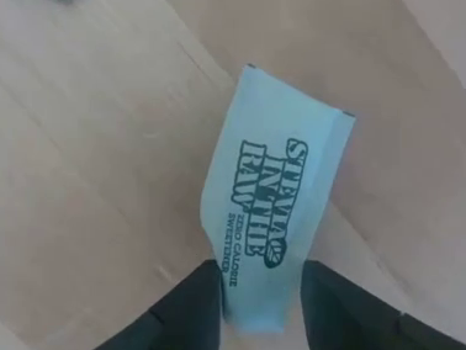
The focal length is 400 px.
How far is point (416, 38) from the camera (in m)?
0.106
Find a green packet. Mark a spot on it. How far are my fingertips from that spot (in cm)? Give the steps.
Where the fingertips would meet: pixel (263, 280), depth ≈ 10.9 cm
Green packet: pixel (286, 132), depth ≈ 9.0 cm
Ahead = object depth - fingertip depth = 9.0 - 10.9 = -1.9 cm
Right of the fingertips ≈ 0.3 cm
Down from the fingertips ≈ -3.6 cm
Total distance = √(ahead² + right² + down²) = √((-1.9)² + 0.3² + (-3.6)²) = 4.1 cm
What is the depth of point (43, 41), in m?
0.102
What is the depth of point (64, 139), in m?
0.106
